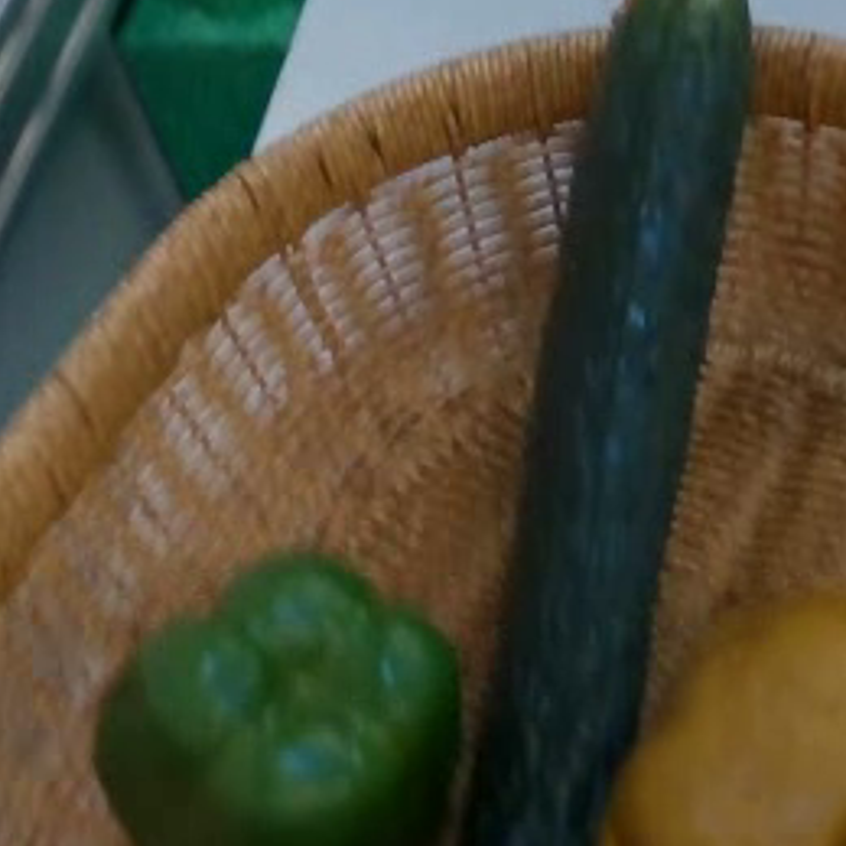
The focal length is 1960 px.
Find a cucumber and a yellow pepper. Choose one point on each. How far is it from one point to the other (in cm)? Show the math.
Cucumber: pixel (655, 174), depth ~ 46.2 cm
Yellow pepper: pixel (763, 808), depth ~ 39.8 cm
Offset in the image plane ~ 14.7 cm
Depth offset = 46.2 - 39.8 = 6.4 cm
Total distance = sqrt(offset in the image plane**2 + depth offset**2) = sqrt(14.7**2 + 6.4**2) = 16.0 cm
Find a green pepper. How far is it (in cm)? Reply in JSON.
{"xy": [278, 740], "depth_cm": 38.7}
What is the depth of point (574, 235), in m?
0.47
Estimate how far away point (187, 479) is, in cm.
49.4
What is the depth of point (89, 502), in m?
0.47
